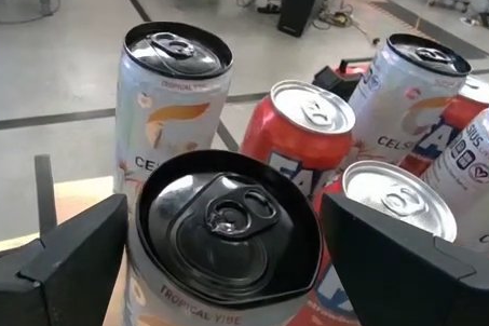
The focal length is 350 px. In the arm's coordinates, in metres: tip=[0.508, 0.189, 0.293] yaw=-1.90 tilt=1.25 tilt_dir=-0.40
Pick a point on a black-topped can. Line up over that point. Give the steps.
Black-topped can: pixel (219, 239)
Going straight down, the gripper lands at: (227, 210)
Gap right in the picture ≈ -0.006 m
Gap up in the picture ≈ -0.021 m
Picture right, in the arm's axes = (cos(yaw), sin(yaw)) = (cos(-1.90), sin(-1.90)) = (-0.323, -0.946)
Picture up, in the arm's axes = (-sin(yaw), cos(yaw)) = (0.946, -0.323)
Move = gap right × picture right + gap up × picture up = -0.006 × (-0.323, -0.946) + (-0.021) × (0.946, -0.323) = (-0.018, 0.012) m
Target = tip + move = (0.508, 0.189) + (-0.018, 0.012) = (0.490, 0.201) m
Length of the move = √((-0.018)² + 0.012²) = 0.022 m
Lined up before moving (within 0.02 m)? 0.022 ≥ 0.02, so no
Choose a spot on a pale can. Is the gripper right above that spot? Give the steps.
Pale can: pixel (170, 98)
Going straight down, the gripper lands at: (227, 210)
Gap right in the picture ≈ -0.021 m
Gap up in the picture ≈ 0.062 m
Picture right, in the arm's axes = (cos(yaw), sin(yaw)) = (cos(-1.90), sin(-1.90)) = (-0.323, -0.946)
Picture up, in the arm's axes = (-sin(yaw), cos(yaw)) = (0.946, -0.323)
Move = gap right × picture right + gap up × picture up = -0.021 × (-0.323, -0.946) + 0.062 × (0.946, -0.323) = (0.065, 0.000) m
Target = tip + move = (0.508, 0.189) + (0.065, 0.000) = (0.573, 0.189) m
Length of the move = √(0.065² + 0.000²) = 0.065 m
Lined up (within 0.02 m)? 0.065 ≥ 0.02, so no
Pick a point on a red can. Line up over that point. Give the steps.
Red can: pixel (301, 130)
Going straight down, the gripper lands at: (227, 210)
Gap right in the picture ≈ 0.058 m
Gap up in the picture ≈ 0.092 m
Picture right, in the arm's axes = (cos(yaw), sin(yaw)) = (cos(-1.90), sin(-1.90)) = (-0.323, -0.946)
Picture up, in the arm's axes = (-sin(yaw), cos(yaw)) = (0.946, -0.323)
Move = gap right × picture right + gap up × picture up = 0.058 × (-0.323, -0.946) + 0.092 × (0.946, -0.323) = (0.068, -0.085) m
Target = tip + move = (0.508, 0.189) + (0.068, -0.085) = (0.576, 0.104) m
Length of the move = √(0.068² + (-0.085)²) = 0.109 m
Lined up before moving (within 0.02 m)? 0.109 ≥ 0.02, so no
